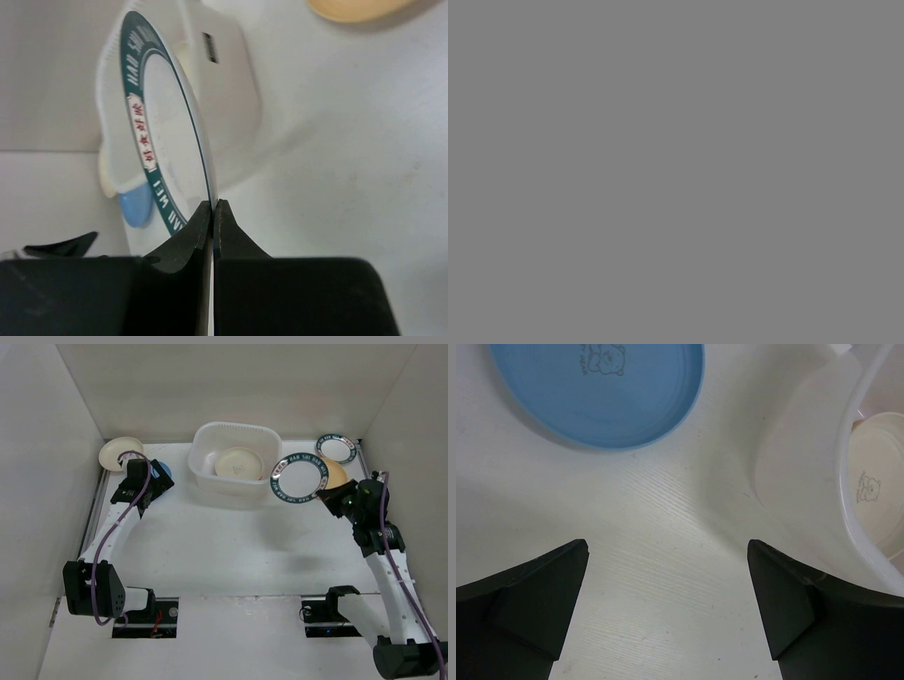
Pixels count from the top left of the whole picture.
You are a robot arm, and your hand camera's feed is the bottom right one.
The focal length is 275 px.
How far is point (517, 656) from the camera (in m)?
0.084
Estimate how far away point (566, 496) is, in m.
0.273
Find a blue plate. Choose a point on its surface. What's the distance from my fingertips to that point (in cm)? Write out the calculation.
Where the fingertips would meet: at (671, 546), depth ≈ 14.9 cm
Blue plate: at (596, 386), depth ≈ 27.2 cm
Ahead = object depth - fingertip depth = 27.2 - 14.9 = 12.3 cm
Right of the fingertips ≈ -8.0 cm
Down from the fingertips ≈ -14.5 cm
Straight-line distance = √(ahead² + right² + down²) = √(12.3² + (-8.0)² + (-14.5)²) = 20.6 cm
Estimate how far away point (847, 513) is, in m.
0.208
